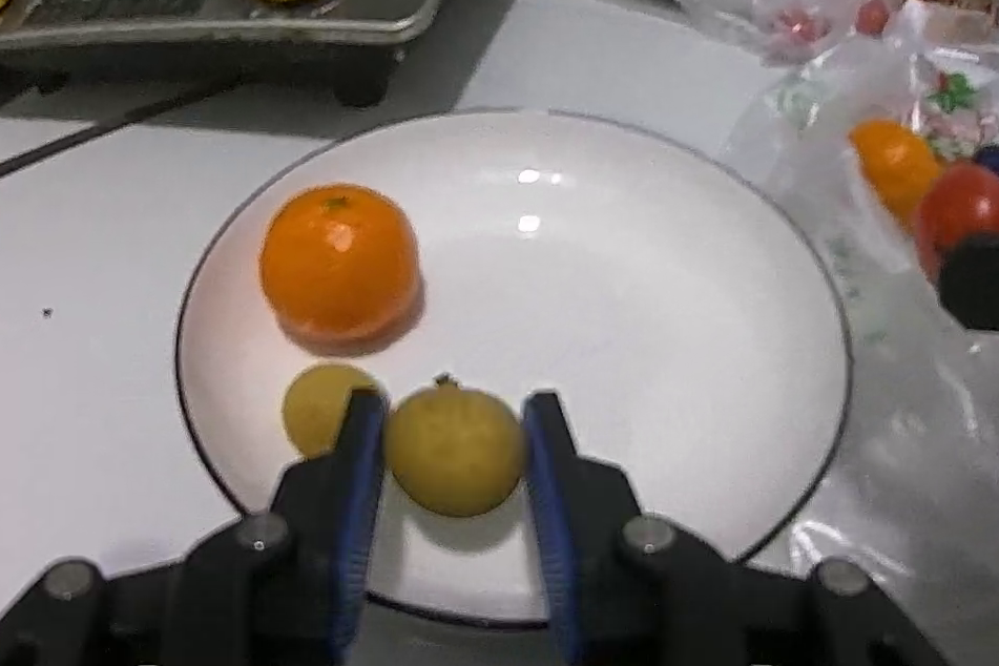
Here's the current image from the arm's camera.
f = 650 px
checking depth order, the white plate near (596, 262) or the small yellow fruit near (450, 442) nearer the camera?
the small yellow fruit
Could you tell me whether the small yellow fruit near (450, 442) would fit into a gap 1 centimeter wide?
no
